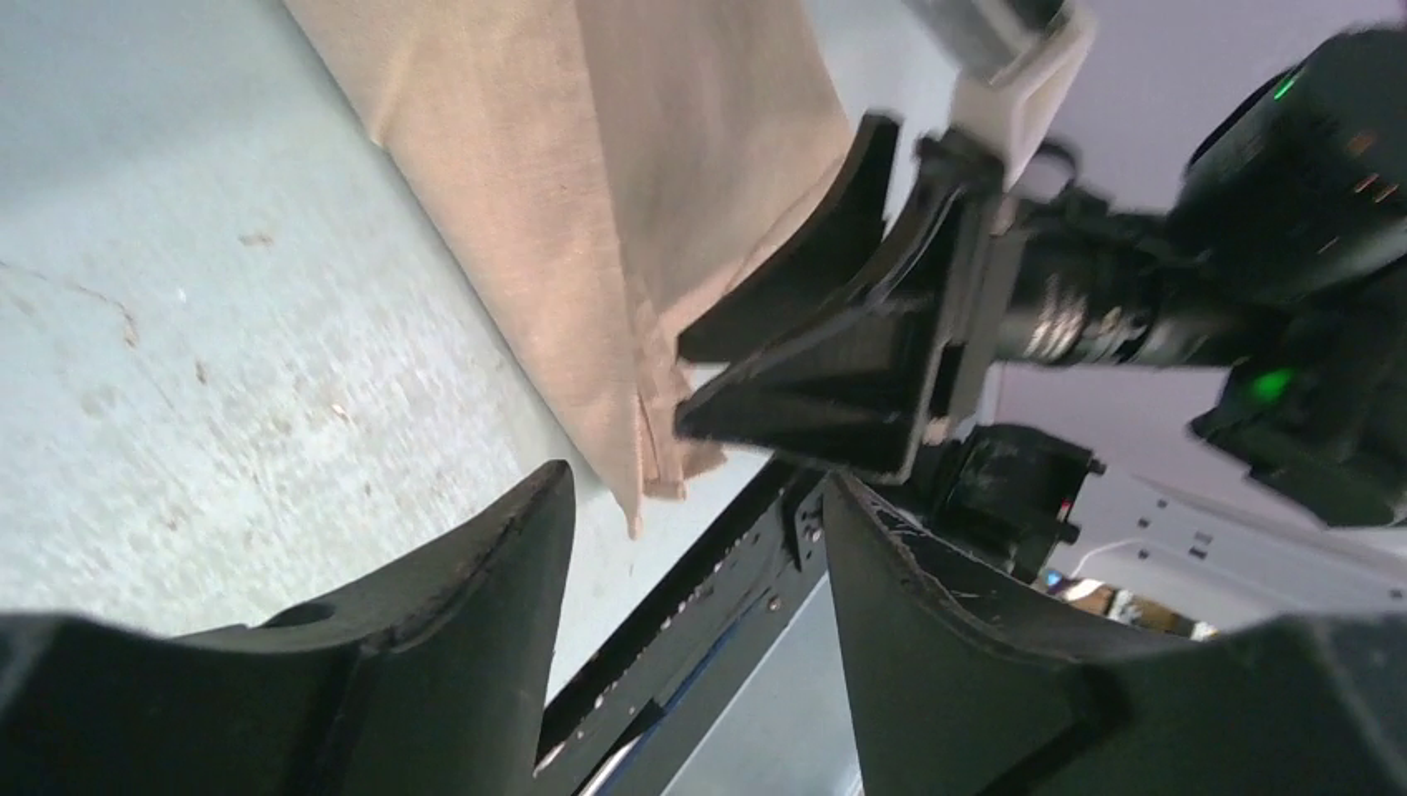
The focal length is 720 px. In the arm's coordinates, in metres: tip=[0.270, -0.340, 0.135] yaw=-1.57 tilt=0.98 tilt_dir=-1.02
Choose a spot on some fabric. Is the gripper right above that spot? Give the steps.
Fabric: pixel (578, 186)
Going straight down, the gripper lands at: (383, 354)
Gap right in the image ~ 0.055 m
Gap up in the image ~ 0.047 m
Image right, in the arm's axes = (cos(yaw), sin(yaw)) = (cos(-1.57), sin(-1.57)) = (0.001, -1.000)
Image up, in the arm's axes = (-sin(yaw), cos(yaw)) = (1.000, 0.001)
Move = gap right * image right + gap up * image up = 0.055 * (0.001, -1.000) + 0.047 * (1.000, 0.001) = (0.047, -0.055) m
Goal = tip + move = (0.270, -0.340) + (0.047, -0.055) = (0.317, -0.395) m
Length of the move = sqrt(0.047**2 + (-0.055)**2) = 0.072 m
Lined up (within 0.02 m)? 0.072 >= 0.02, so no
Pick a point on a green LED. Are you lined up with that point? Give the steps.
Green LED: pixel (1273, 382)
Going straight down, the gripper lands at: (383, 354)
Gap right in the image ~ 0.186 m
Gap up in the image ~ -0.015 m
Image right, in the arm's axes = (cos(yaw), sin(yaw)) = (cos(-1.57), sin(-1.57)) = (0.001, -1.000)
Image up, in the arm's axes = (-sin(yaw), cos(yaw)) = (1.000, 0.001)
Move = gap right * image right + gap up * image up = 0.186 * (0.001, -1.000) + (-0.015) * (1.000, 0.001) = (-0.015, -0.186) m
Goal = tip + move = (0.270, -0.340) + (-0.015, -0.186) = (0.255, -0.526) m
Length of the move = sqrt((-0.015)**2 + (-0.186)**2) = 0.187 m
Lined up (within 0.02 m)? 0.187 >= 0.02, so no
